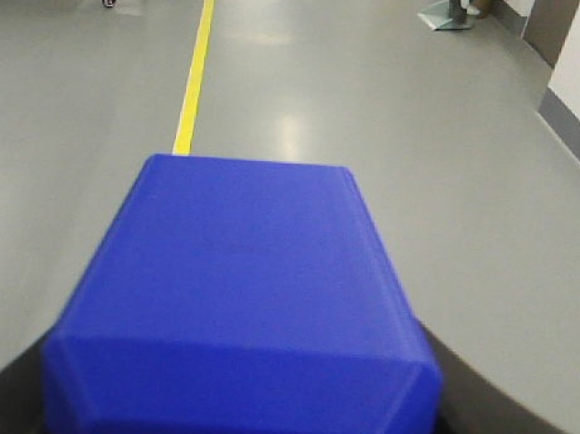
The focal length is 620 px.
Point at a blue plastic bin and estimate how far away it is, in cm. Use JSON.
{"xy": [237, 354], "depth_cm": 7.6}
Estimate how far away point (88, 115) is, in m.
2.24
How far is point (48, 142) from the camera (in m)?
2.06
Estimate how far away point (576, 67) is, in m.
2.35
